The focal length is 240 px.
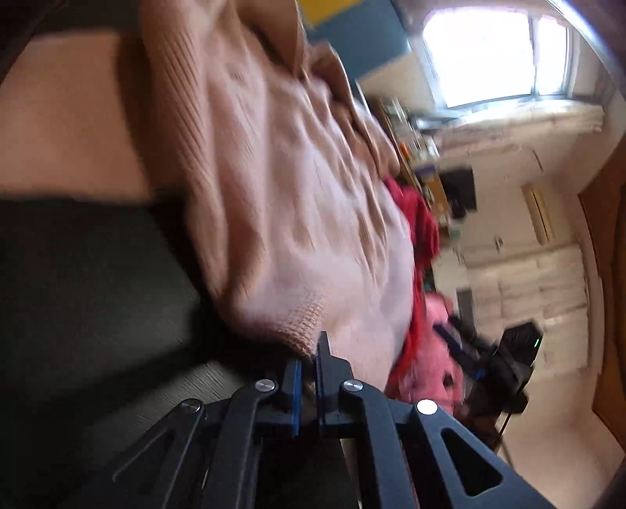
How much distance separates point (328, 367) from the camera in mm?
86

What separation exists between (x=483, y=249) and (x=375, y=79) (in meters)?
2.49

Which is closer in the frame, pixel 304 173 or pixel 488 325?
pixel 304 173

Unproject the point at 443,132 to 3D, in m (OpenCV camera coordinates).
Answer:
(1.010, -1.040, 1.375)

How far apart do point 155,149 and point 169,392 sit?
111mm

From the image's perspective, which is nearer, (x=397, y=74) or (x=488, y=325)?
(x=397, y=74)

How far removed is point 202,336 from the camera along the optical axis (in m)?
0.11

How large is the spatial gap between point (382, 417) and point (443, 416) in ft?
0.06

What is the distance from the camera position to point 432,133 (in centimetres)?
140.5

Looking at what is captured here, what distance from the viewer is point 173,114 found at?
7.7 centimetres

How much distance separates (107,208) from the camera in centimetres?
7.5

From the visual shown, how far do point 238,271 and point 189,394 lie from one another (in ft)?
0.21

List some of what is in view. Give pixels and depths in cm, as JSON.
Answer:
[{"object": "sweater", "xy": [297, 204], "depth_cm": 15.7}]

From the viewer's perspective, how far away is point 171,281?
10.0 centimetres

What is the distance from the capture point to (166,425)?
49mm

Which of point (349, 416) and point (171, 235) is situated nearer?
point (349, 416)

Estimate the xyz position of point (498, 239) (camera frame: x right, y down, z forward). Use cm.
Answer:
(245.1, -40.3, 237.9)

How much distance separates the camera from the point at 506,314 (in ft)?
7.36
